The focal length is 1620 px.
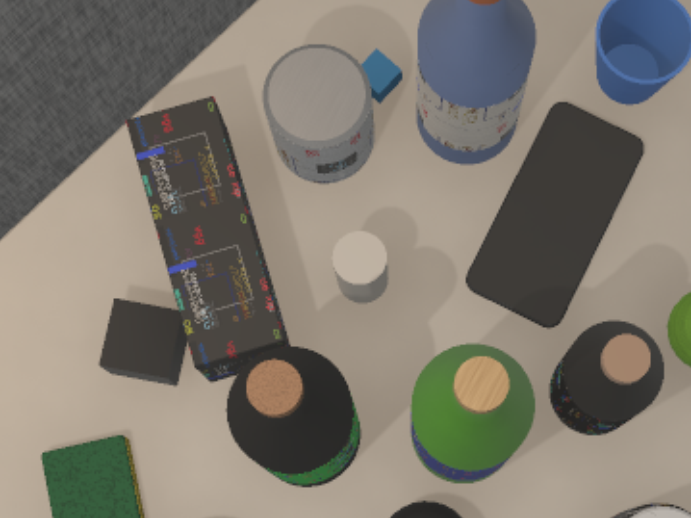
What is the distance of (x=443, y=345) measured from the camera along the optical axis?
1.19 metres

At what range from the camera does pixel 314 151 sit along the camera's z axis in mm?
1117

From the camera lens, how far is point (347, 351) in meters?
1.19

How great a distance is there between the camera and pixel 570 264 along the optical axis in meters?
1.19

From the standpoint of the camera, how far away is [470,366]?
0.88 m

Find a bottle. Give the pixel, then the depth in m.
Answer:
(474,60), 1.005 m

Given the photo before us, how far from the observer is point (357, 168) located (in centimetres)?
120.0

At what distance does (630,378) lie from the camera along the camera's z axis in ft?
3.25

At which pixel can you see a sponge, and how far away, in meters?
[97, 507], 1.149 meters

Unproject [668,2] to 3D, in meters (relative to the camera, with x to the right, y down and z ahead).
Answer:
(0.230, -0.183, 1.143)

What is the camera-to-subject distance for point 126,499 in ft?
3.77

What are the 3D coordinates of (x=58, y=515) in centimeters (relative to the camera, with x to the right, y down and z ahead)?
(-19.8, 17.7, 114.9)
